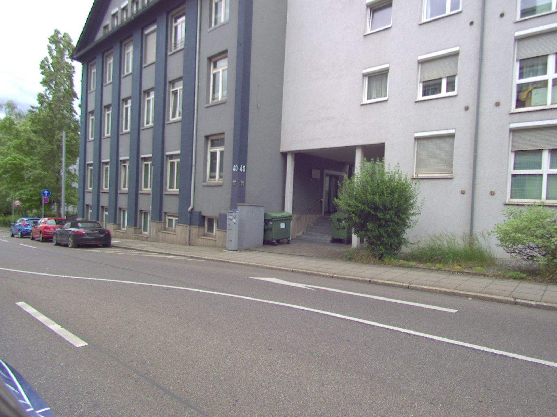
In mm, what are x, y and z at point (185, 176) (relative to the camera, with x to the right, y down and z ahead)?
(-4729, -1579, 17823)

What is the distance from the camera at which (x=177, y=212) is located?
1864 centimetres

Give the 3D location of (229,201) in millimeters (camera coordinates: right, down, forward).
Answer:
(-2196, -324, 15677)

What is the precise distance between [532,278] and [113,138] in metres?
24.3

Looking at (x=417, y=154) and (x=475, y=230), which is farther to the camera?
(x=417, y=154)

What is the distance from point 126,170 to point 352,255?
1828 centimetres

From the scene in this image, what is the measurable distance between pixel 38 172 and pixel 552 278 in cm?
4093

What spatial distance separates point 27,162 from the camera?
135ft

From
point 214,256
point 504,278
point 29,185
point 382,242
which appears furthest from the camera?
point 29,185

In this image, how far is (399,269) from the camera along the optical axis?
31.9 ft

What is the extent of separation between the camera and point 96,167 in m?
25.7

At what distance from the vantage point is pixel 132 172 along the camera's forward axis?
71.7ft

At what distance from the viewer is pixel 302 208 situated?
18581 mm

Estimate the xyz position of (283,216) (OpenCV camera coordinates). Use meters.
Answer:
(0.24, 0.36, 15.50)

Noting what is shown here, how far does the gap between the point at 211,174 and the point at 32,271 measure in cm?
893

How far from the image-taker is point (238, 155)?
49.3ft

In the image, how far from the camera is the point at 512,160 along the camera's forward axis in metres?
10.5

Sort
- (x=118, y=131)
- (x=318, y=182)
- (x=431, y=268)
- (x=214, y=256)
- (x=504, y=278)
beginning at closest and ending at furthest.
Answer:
(x=504, y=278)
(x=431, y=268)
(x=214, y=256)
(x=318, y=182)
(x=118, y=131)

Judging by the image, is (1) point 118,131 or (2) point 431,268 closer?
(2) point 431,268

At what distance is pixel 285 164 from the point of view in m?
17.3

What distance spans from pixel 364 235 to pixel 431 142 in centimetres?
439

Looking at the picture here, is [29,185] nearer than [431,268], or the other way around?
[431,268]

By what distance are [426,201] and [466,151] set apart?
80.5 inches
